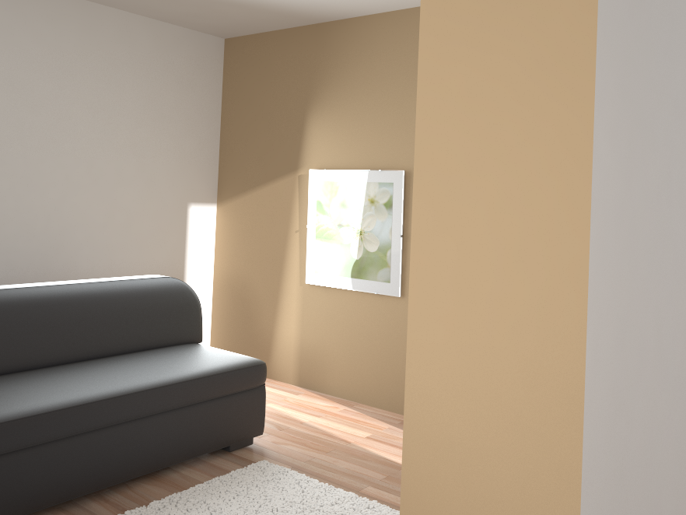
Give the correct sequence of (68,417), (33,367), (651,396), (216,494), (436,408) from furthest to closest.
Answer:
(33,367), (216,494), (68,417), (651,396), (436,408)

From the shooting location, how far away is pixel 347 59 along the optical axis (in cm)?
466

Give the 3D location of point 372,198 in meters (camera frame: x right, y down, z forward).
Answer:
(0.20, -0.39, 4.53)

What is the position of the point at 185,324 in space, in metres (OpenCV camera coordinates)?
(-0.93, 0.39, 4.11)

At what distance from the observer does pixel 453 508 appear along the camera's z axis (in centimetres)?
95

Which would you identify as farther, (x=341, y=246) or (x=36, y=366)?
(x=341, y=246)

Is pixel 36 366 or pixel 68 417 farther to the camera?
pixel 36 366

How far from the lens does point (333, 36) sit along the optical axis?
473 cm

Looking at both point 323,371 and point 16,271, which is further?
point 323,371

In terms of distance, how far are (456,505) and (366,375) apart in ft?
12.3

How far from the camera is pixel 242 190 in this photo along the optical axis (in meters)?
5.36

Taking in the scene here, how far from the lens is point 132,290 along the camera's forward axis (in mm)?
3940

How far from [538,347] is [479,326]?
0.08 m

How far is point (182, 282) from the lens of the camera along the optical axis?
424 centimetres

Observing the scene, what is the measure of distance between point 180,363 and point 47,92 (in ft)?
6.77

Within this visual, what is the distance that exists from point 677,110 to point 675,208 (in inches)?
6.4

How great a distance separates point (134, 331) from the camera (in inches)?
151

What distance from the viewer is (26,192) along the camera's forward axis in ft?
14.2

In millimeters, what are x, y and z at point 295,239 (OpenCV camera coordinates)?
(-343, -131, 5022)

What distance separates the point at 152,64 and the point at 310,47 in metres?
1.17

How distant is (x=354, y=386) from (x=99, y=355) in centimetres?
177

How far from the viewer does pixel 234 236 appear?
17.8 feet

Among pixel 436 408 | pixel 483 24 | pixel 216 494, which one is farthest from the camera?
pixel 216 494
